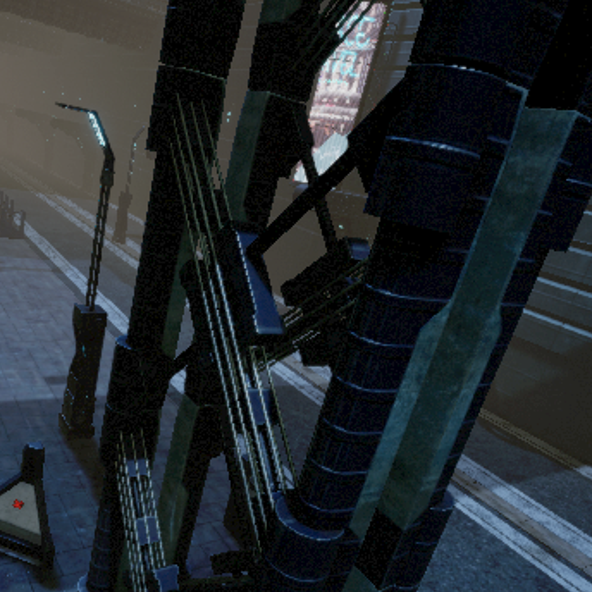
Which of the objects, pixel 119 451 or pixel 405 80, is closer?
pixel 405 80

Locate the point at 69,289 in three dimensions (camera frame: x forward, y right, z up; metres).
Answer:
(17.96, -7.77, 0.19)

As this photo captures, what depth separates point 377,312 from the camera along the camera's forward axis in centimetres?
276

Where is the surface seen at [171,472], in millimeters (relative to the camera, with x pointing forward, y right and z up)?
(5825, -1397, -1978)

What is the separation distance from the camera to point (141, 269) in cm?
476

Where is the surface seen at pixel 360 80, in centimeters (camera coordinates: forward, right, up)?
(2183, 213, 774)

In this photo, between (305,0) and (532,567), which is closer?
(305,0)

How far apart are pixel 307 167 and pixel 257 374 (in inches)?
79.8

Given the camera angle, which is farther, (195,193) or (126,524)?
(126,524)

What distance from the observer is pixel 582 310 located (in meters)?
15.5

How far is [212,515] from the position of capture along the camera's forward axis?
8.57m

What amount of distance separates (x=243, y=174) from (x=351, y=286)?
1.55 m

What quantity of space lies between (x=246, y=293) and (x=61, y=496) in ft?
20.7

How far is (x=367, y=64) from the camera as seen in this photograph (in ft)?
68.7

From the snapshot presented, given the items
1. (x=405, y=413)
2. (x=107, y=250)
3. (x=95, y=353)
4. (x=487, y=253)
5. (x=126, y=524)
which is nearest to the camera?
(x=405, y=413)

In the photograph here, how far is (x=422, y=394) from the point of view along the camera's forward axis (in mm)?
3477

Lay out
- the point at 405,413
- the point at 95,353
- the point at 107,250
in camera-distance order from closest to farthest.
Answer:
the point at 405,413
the point at 95,353
the point at 107,250

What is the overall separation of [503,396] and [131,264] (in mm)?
15420

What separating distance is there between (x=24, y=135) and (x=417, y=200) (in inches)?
2721

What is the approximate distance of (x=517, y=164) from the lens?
10.4 ft

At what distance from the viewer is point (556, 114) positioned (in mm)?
3062

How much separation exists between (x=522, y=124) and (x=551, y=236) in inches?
23.6

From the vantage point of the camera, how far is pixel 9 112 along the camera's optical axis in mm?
63722
